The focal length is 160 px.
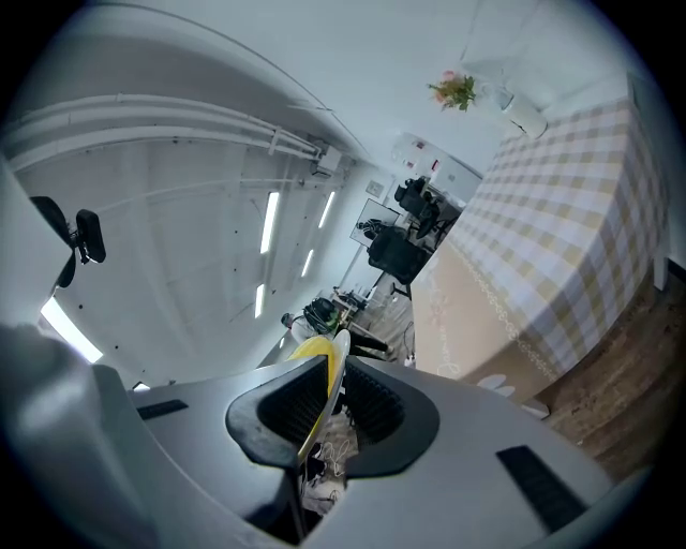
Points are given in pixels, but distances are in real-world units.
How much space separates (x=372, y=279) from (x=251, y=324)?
438.8 cm

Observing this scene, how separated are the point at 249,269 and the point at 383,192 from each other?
4666mm

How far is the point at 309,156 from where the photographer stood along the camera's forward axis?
255.5 cm

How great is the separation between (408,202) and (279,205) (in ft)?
9.623

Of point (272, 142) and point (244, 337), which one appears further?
point (244, 337)

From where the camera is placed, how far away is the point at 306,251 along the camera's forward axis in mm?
5648

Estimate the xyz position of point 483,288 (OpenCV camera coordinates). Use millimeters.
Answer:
(337, 30, 302)

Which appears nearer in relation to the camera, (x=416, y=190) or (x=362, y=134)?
(x=362, y=134)

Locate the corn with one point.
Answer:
[306,350]

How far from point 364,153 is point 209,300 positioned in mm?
5068

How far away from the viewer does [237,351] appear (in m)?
4.562

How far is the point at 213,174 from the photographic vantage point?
74.57 inches

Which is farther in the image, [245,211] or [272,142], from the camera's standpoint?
[245,211]

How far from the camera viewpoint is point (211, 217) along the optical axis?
7.666 ft

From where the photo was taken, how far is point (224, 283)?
11.252ft

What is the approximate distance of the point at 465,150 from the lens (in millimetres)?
826

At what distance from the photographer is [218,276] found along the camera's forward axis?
3144 millimetres

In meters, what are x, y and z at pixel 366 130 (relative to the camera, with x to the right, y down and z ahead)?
(0.327, -1.803, 1.575)
